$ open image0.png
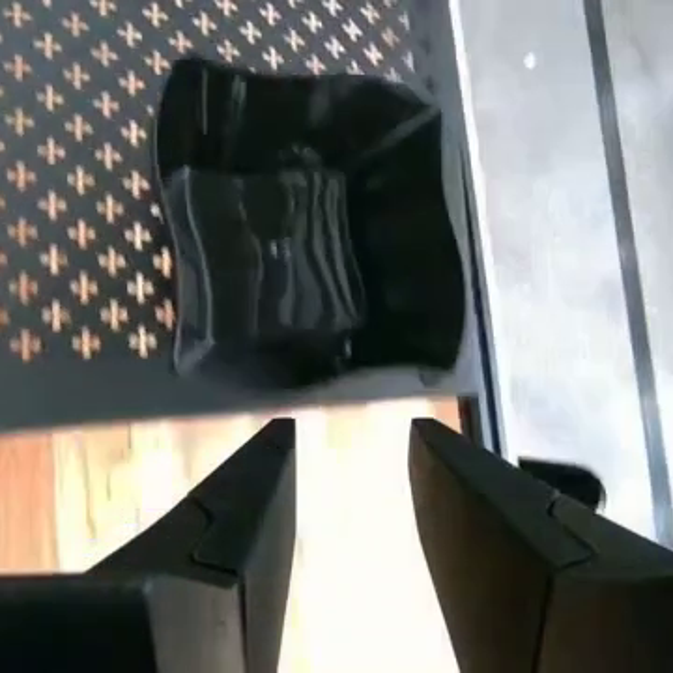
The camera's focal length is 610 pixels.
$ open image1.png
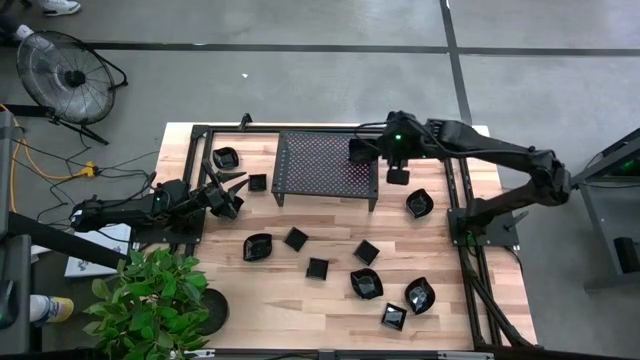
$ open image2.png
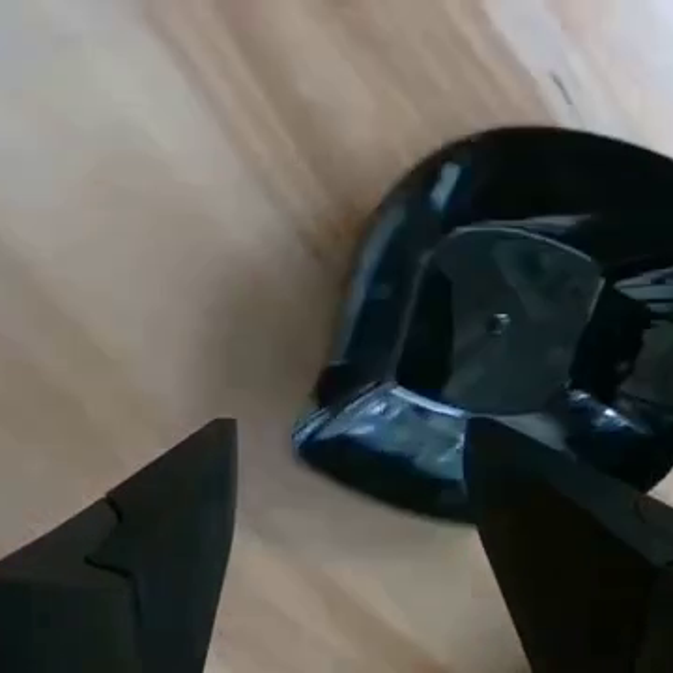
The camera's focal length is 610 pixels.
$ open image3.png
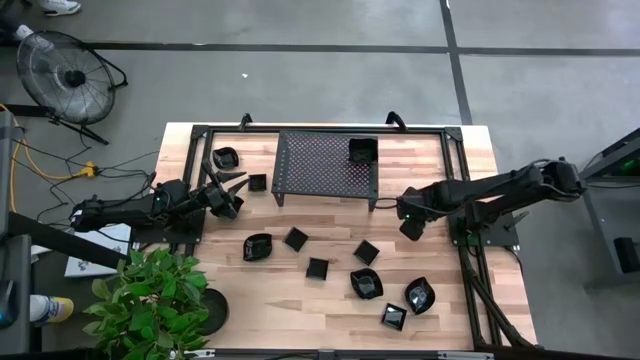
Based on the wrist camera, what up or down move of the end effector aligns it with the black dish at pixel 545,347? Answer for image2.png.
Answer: Up by 0.6 centimeters
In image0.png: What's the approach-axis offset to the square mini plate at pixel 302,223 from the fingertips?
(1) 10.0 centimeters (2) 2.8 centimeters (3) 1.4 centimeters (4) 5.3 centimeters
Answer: 1
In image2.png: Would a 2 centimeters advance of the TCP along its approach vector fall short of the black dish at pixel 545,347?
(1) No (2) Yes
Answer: 2
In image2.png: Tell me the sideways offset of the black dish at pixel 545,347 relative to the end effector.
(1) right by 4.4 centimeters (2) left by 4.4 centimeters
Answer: 1
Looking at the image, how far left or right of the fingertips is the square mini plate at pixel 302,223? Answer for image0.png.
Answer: Left by 1.1 centimeters
